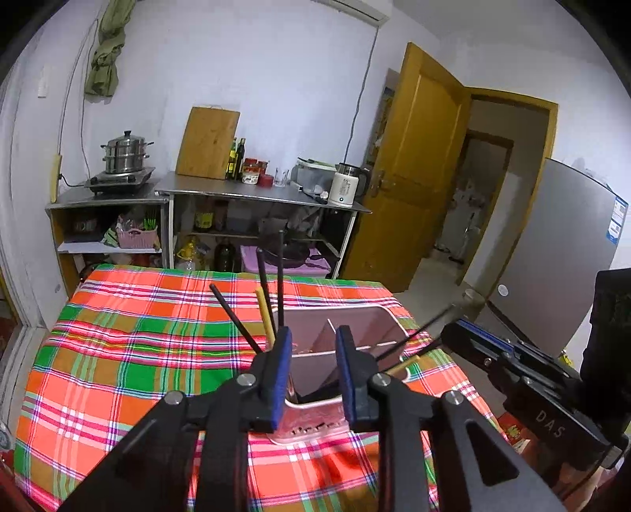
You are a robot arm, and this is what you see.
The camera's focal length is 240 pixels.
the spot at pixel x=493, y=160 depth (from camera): 241 cm
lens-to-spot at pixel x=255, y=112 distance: 126 cm
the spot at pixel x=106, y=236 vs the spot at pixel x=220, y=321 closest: the spot at pixel x=220, y=321
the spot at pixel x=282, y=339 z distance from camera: 11 cm
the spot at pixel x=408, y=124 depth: 128 cm
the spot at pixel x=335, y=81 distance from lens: 129 cm
